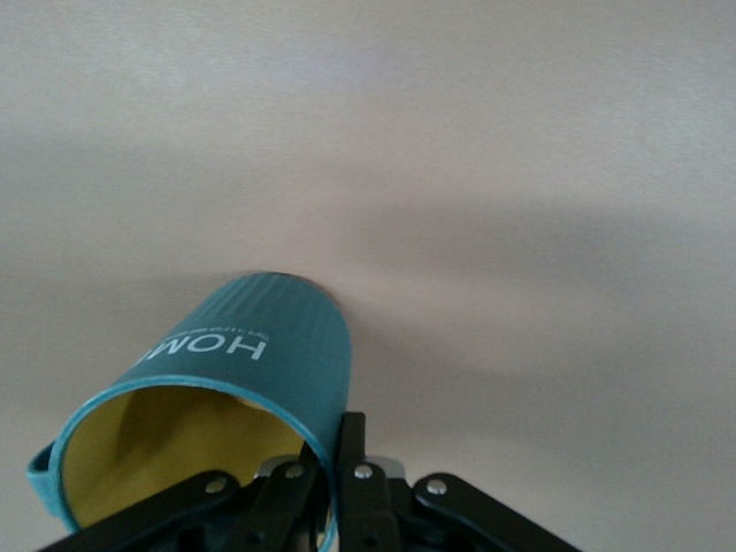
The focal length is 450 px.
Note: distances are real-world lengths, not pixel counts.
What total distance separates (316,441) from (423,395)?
0.112 metres

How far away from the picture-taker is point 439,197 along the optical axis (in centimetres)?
19.8

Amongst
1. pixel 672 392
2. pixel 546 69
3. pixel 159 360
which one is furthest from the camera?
pixel 672 392

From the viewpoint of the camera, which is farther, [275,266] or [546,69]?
[275,266]

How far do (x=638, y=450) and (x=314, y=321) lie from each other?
0.189m

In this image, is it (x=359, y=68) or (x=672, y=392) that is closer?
(x=359, y=68)

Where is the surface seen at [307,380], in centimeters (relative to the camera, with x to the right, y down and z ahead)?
(-2.0, 3.2, 14.0)

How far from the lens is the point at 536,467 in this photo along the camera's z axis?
0.784ft

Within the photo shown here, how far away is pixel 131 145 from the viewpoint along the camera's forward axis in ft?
0.637

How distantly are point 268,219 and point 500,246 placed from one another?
4.20 inches

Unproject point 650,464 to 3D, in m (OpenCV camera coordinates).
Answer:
(0.150, 0.100, 0.236)

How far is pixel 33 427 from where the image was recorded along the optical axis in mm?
239

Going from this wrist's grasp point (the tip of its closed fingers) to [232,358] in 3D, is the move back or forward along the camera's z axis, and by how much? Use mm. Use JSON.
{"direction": "back", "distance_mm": 35}

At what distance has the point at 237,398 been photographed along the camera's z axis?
21.9cm

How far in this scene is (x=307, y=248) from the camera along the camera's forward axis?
8.11 inches

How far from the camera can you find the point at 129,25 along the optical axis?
0.180 metres

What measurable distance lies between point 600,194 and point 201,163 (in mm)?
177

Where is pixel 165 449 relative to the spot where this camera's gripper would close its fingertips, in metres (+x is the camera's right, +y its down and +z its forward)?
(-0.070, 0.007, 0.009)

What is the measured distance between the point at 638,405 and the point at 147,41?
28.5 cm

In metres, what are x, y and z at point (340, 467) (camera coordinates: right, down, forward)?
(-0.008, 0.053, 0.123)

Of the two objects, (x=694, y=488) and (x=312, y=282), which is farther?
(x=694, y=488)

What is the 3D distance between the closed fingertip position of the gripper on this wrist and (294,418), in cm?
4.8

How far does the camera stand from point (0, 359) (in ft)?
0.744

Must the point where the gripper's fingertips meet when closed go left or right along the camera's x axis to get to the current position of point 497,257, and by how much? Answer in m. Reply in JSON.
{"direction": "right", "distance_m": 0.069}

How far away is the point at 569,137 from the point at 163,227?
0.185m

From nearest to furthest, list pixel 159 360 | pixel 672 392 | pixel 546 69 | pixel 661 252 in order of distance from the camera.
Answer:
pixel 159 360, pixel 546 69, pixel 661 252, pixel 672 392

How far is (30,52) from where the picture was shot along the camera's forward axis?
0.603 feet
